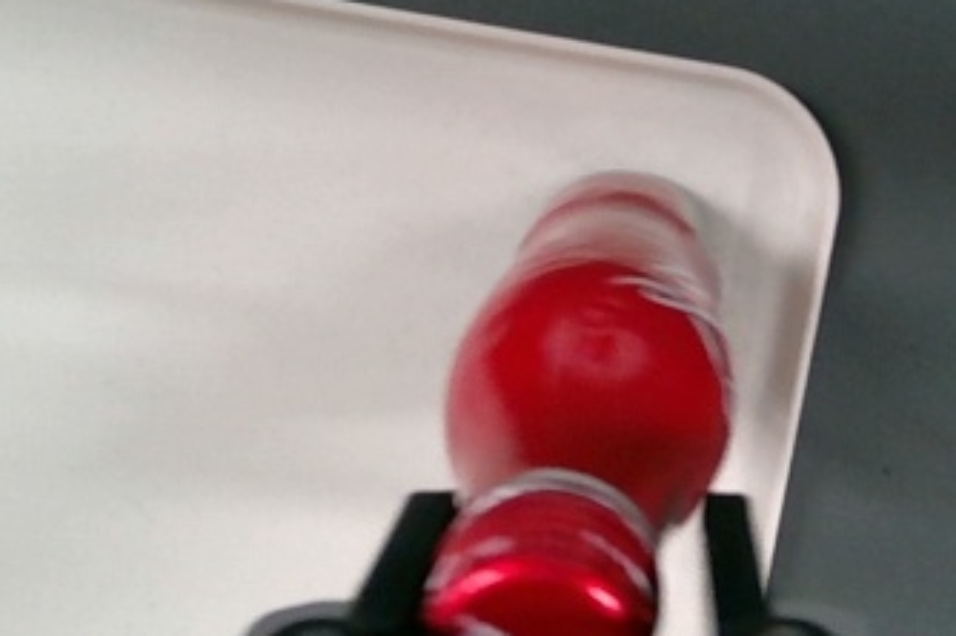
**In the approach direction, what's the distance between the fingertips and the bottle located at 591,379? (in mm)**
around 25 millimetres

